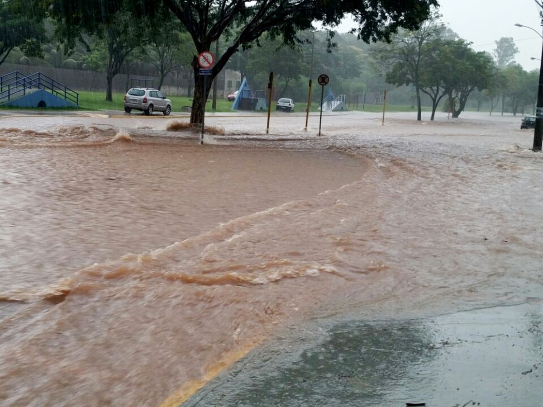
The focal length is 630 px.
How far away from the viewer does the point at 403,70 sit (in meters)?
58.2

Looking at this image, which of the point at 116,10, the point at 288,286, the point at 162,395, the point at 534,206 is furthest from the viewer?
the point at 116,10

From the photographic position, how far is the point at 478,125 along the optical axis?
50.8 metres

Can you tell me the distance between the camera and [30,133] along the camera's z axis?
1898cm

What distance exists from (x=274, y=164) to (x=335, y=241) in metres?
7.61

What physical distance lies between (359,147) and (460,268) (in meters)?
14.8

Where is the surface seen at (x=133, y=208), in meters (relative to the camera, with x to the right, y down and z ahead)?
(-1.94, 0.07, 8.84)

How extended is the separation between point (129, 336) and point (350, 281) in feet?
8.03

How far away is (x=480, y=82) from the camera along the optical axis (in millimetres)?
60656

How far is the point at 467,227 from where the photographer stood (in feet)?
29.0

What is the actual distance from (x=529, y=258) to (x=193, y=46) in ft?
160

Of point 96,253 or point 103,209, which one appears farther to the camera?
point 103,209

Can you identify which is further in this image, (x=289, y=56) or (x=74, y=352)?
(x=289, y=56)

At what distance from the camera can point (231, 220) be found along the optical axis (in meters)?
8.47

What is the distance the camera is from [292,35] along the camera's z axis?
84.5ft

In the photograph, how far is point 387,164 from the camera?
16250mm

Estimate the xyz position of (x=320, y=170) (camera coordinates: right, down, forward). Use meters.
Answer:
(1.13, -0.76, 14.43)

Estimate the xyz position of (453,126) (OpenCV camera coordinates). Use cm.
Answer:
(1369, -580, 4716)

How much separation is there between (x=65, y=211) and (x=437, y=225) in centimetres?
514

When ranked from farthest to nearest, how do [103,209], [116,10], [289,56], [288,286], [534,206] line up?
[289,56]
[116,10]
[534,206]
[103,209]
[288,286]

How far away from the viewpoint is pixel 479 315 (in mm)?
5320

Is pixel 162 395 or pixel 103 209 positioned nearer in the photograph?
pixel 162 395

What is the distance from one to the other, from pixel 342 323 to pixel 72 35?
1132 inches
